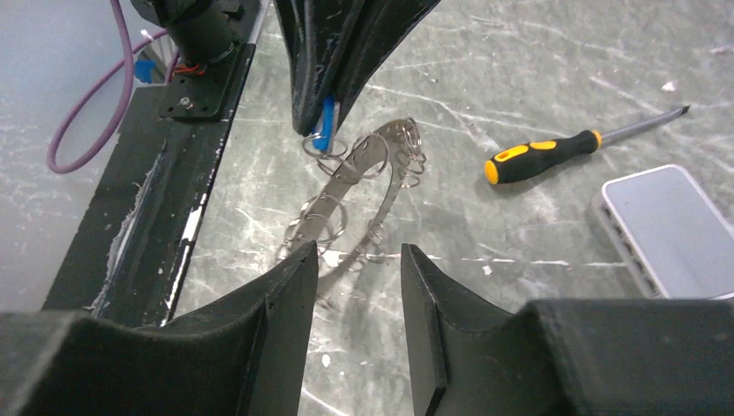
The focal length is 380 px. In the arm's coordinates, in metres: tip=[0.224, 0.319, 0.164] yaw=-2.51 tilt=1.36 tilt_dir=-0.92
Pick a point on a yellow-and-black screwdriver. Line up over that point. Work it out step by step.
Yellow-and-black screwdriver: pixel (521, 162)
Spot straight below the gripper: (389, 326)
Error right in the image ≈ 0.113 m
Error up in the image ≈ 0.122 m
Image right, in the arm's axes = (cos(yaw), sin(yaw)) = (cos(-2.51), sin(-2.51)) = (-0.807, -0.590)
Image up, in the arm's axes = (-sin(yaw), cos(yaw)) = (0.590, -0.807)
Move = error right * image right + error up * image up = 0.113 * (-0.807, -0.590) + 0.122 * (0.590, -0.807) = (-0.019, -0.165) m
New position = tip + move = (0.224, 0.319) + (-0.019, -0.165) = (0.205, 0.154) m
Distance to move = sqrt((-0.019)^2 + (-0.165)^2) = 0.166 m
Lined up already (within 0.02 m)? 0.166 >= 0.02, so no
